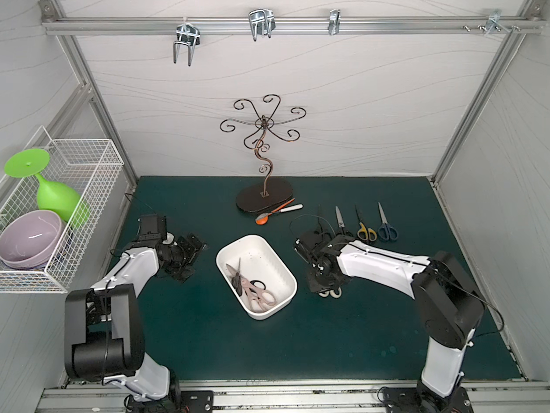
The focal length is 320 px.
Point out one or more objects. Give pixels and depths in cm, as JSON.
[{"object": "blue handled scissors", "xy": [386, 231], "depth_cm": 107.4}, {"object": "yellow handled scissors", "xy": [364, 234], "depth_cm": 107.6}, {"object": "green plastic goblet", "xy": [63, 199], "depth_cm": 64.2}, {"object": "white wire basket", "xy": [33, 229], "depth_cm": 62.4}, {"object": "bronze jewelry tree stand", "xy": [269, 195], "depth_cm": 116.5}, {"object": "lilac bowl", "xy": [29, 238], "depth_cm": 62.8}]
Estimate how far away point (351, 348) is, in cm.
84.8
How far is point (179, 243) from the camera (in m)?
0.851
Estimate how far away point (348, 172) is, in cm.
123.6
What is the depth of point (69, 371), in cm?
44.7
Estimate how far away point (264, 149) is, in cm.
101.5
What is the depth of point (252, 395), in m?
0.779
